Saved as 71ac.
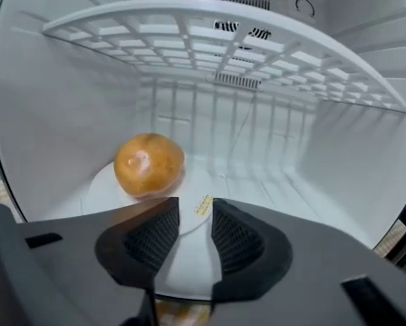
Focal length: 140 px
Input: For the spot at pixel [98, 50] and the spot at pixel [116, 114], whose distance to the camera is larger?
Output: spot at pixel [116, 114]
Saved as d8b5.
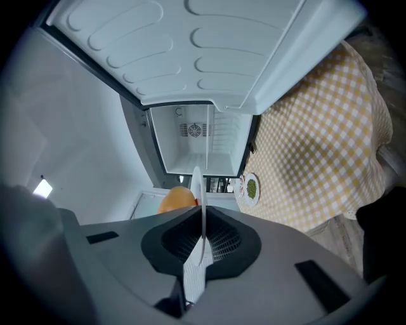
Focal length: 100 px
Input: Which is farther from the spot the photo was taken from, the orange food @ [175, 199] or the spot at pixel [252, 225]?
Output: orange food @ [175, 199]
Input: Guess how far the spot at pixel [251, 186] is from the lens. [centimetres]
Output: 42.3
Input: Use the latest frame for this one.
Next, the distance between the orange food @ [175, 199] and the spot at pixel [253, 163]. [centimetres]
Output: 41.7
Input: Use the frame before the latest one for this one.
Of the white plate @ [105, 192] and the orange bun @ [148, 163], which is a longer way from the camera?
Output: white plate
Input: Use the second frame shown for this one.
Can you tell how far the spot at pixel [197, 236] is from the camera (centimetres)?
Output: 9.6
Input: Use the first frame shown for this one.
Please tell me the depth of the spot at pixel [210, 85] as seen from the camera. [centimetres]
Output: 21.4
